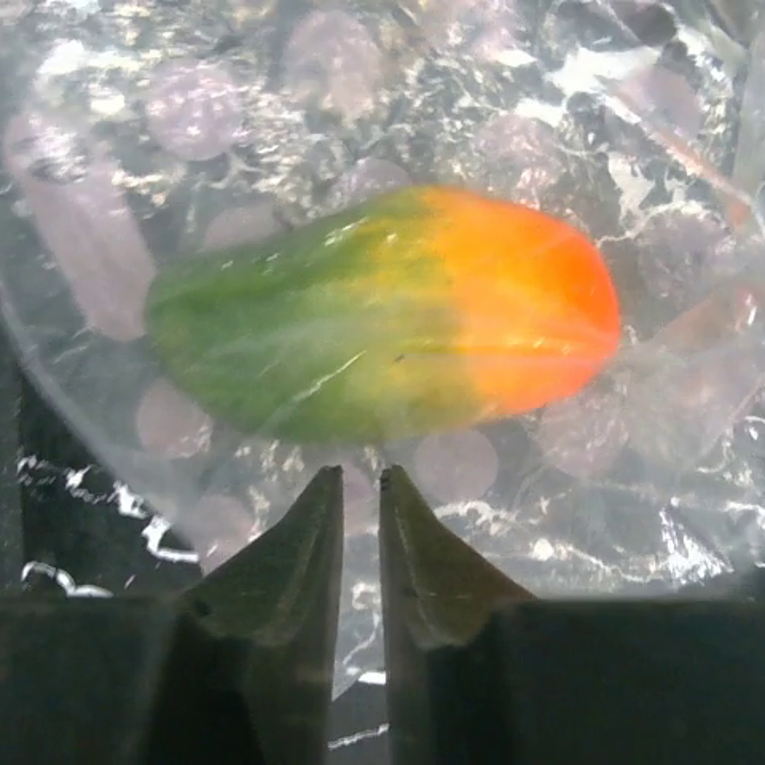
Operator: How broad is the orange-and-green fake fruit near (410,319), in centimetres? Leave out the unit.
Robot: 5.6
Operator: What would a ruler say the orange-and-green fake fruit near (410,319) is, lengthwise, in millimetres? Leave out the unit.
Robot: 111
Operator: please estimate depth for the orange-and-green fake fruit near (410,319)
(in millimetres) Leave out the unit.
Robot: 154
